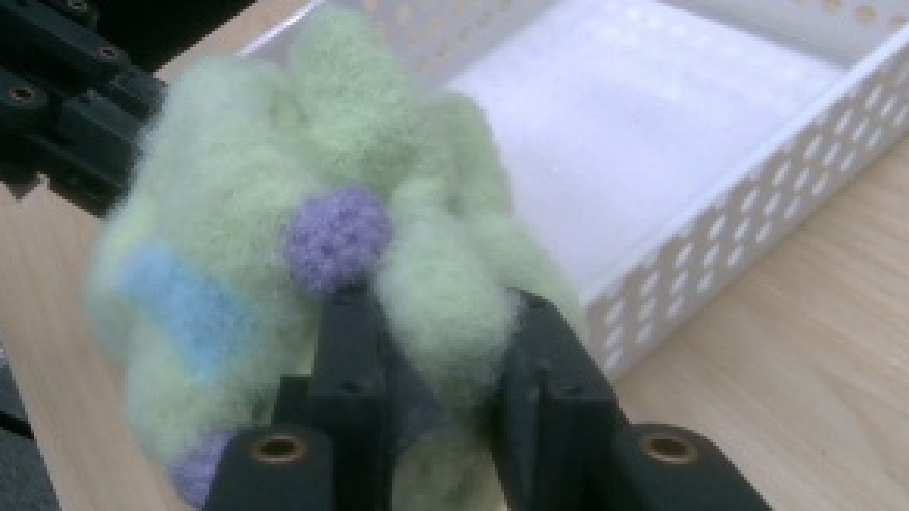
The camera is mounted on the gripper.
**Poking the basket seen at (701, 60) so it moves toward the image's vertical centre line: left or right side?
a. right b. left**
a

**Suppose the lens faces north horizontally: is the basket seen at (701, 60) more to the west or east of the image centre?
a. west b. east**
b

